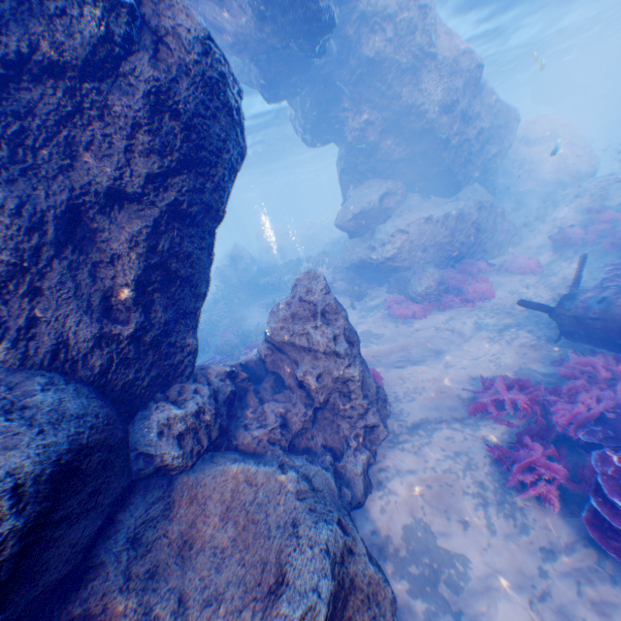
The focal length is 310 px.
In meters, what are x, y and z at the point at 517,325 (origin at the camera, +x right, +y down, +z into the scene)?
(6.85, 0.50, 10.27)

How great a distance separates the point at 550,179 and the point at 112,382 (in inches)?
989

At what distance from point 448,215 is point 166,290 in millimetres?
12810

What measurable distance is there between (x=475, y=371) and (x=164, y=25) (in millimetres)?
9821

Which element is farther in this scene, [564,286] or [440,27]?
[440,27]

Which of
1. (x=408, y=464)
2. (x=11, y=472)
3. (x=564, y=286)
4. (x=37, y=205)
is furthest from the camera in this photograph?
(x=564, y=286)

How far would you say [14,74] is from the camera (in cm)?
343

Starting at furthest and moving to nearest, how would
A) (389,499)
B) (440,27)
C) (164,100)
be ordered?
1. (440,27)
2. (389,499)
3. (164,100)

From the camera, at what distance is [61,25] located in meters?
3.40

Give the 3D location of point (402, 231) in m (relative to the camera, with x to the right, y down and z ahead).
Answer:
(3.96, -3.41, 13.40)

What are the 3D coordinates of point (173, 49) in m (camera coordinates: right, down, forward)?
(-1.80, -3.42, 4.07)

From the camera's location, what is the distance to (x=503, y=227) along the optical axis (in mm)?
15219

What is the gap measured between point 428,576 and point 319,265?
1796 cm

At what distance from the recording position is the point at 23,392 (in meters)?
3.16

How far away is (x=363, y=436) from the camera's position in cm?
650

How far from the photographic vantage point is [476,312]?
11688 mm

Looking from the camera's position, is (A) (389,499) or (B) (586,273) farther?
(B) (586,273)

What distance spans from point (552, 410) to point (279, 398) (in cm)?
570

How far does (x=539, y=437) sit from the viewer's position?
6195 millimetres

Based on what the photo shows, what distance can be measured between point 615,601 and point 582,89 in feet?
171

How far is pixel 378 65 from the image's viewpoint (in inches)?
480

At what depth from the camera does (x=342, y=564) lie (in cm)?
363

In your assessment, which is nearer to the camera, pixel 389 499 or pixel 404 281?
pixel 389 499
